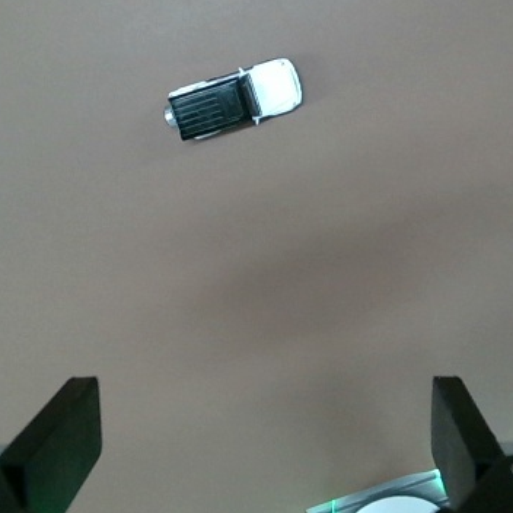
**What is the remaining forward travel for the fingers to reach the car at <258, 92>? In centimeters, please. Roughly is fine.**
39

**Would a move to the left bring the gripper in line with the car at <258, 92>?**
Yes.

